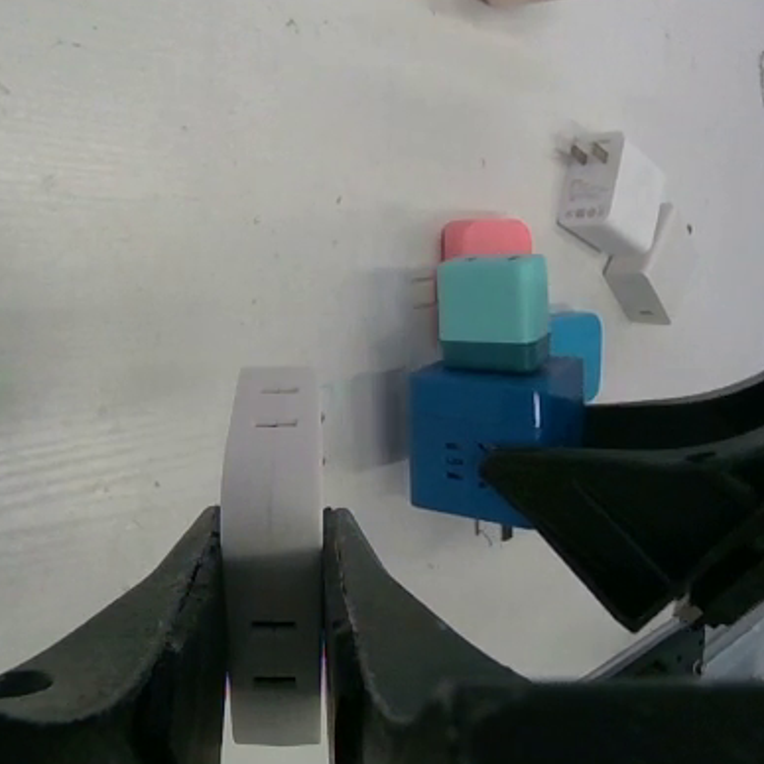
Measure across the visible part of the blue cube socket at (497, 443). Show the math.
Real size ≈ 7.0 cm
Edges: (410, 443), (577, 443)
Size in the image = 577 - 410 = 167 px
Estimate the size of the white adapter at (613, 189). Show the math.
Real size ≈ 6.6 cm
Edges: (602, 251), (623, 137)
Size in the image = √((623 - 602)² + (251 - 137)²) = 116 px
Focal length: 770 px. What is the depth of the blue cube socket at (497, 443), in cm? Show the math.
Distance = focal length × real size / size in the image = 770 × 7.0 / 167 = 32.3 cm
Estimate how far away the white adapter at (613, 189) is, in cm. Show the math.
Distance = focal length × real size / size in the image = 770 × 6.6 / 116 = 43.8 cm
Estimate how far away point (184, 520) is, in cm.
29.2
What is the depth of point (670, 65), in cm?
50.2
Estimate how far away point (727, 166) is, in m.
0.58
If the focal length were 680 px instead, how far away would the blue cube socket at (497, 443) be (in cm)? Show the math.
Distance = focal length × real size / size in the image = 680 × 7.0 / 167 = 28.5 cm
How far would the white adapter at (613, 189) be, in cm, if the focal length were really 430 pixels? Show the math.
Distance = focal length × real size / size in the image = 430 × 6.6 / 116 = 24.5 cm
